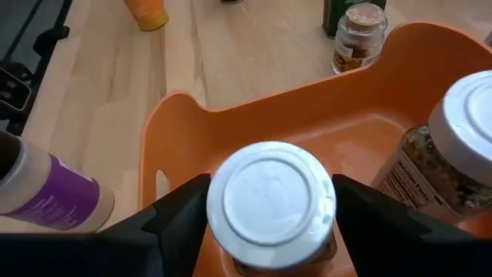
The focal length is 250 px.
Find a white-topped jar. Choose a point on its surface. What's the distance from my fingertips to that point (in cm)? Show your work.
Where the fingertips would meet: pixel (271, 182), depth ≈ 10.9 cm
White-topped jar: pixel (270, 204), depth ≈ 7.9 cm
Ahead = object depth − fingertip depth = 7.9 − 10.9 = -3.0 cm
Right of the fingertips ≈ -0.3 cm
Down from the fingertips ≈ 0.2 cm
Straight-line distance = √(ahead² + right² + down²) = √((-3.0)² + (-0.3)² + 0.2²) = 3.0 cm
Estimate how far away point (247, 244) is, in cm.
7.6
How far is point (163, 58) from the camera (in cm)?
32.0
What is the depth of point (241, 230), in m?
0.076
